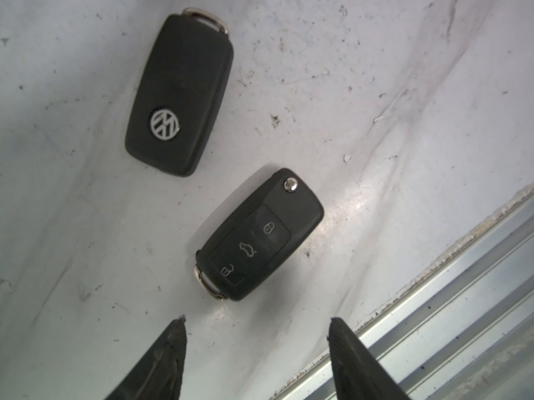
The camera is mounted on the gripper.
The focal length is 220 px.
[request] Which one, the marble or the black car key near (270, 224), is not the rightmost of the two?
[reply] the black car key
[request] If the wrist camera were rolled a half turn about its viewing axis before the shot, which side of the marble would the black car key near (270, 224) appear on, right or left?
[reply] right
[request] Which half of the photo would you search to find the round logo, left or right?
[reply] left
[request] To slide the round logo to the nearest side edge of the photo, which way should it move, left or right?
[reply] left
